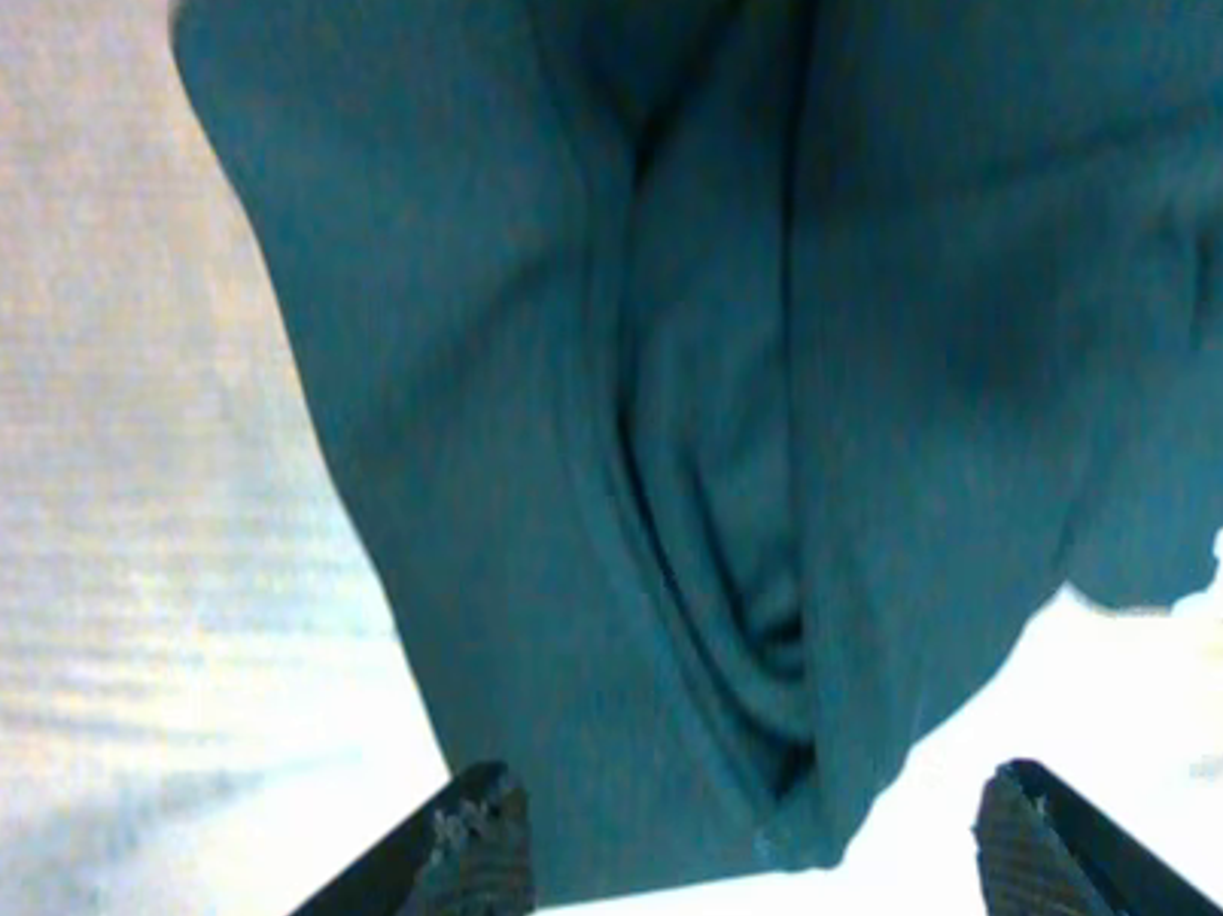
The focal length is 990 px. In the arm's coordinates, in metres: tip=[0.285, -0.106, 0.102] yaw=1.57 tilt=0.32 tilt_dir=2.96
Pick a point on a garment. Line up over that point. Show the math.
Garment: pixel (816, 229)
Going straight down, the gripper lands at: (723, 572)
Gap right in the picture ≈ 0.017 m
Gap up in the picture ≈ 0.063 m
Picture right, in the arm's axes = (cos(yaw), sin(yaw)) = (cos(1.57), sin(1.57)) = (0.001, 1.000)
Picture up, in the arm's axes = (-sin(yaw), cos(yaw)) = (-1.000, 0.001)
Move = gap right × picture right + gap up × picture up = 0.017 × (0.001, 1.000) + 0.063 × (-1.000, 0.001) = (-0.063, 0.017) m
New position = tip + move = (0.285, -0.106) + (-0.063, 0.017) = (0.222, -0.089) m
Distance to move = √((-0.063)² + 0.017²) = 0.065 m
Lined up before moving (within 0.02 m)? 0.065 ≥ 0.02, so no
